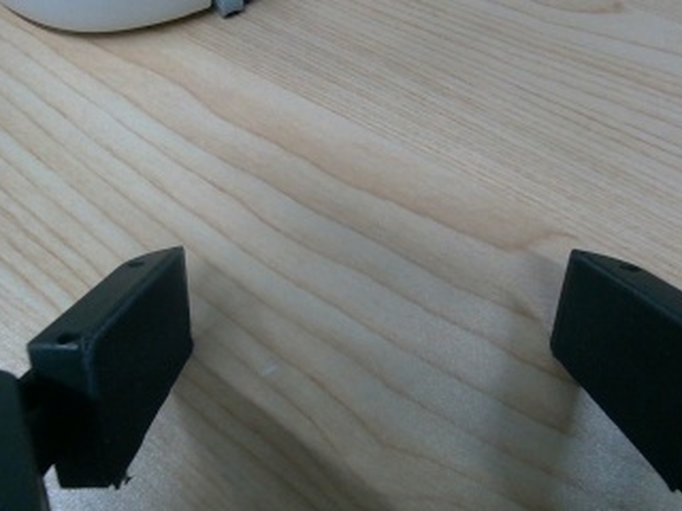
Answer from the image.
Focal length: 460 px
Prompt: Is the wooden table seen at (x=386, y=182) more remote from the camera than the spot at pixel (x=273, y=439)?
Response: Yes.

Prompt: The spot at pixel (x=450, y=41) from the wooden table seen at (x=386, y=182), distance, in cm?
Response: 7.0 cm.

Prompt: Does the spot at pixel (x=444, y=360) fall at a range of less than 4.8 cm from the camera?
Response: No.

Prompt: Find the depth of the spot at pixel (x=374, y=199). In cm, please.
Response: 13.7 cm.

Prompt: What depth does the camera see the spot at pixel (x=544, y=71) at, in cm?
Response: 16.4 cm.

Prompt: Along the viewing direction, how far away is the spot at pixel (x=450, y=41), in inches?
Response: 6.8 in.

